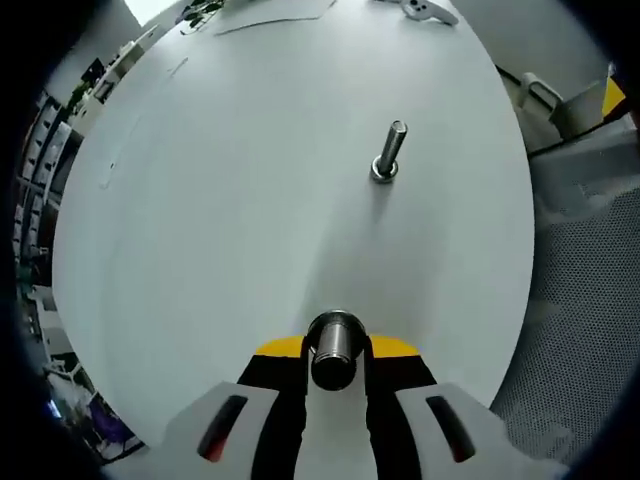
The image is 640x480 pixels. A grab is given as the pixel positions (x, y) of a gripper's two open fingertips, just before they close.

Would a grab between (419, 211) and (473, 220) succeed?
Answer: No

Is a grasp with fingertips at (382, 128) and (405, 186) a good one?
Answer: Yes

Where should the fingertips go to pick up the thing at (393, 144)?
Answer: [[356, 150], [417, 160]]

